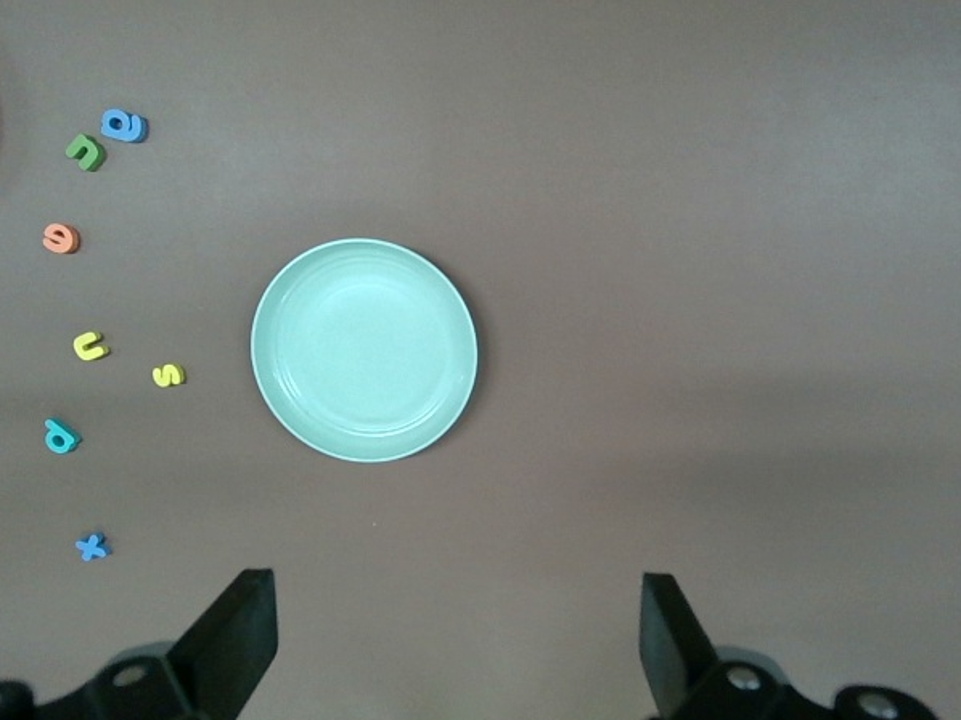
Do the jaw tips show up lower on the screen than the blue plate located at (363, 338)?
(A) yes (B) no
A
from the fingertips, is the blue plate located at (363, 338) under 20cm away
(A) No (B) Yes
A
